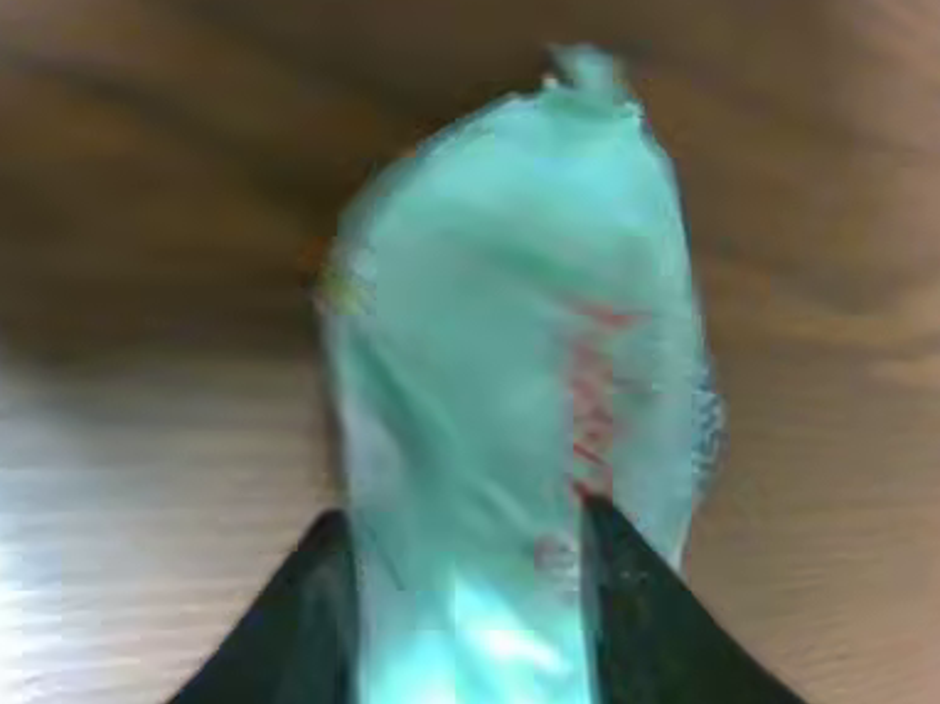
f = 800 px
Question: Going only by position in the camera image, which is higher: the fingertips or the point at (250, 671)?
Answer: the fingertips

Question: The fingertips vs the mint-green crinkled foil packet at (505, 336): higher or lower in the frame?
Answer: lower

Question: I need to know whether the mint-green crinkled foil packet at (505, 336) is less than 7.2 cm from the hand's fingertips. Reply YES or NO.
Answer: YES

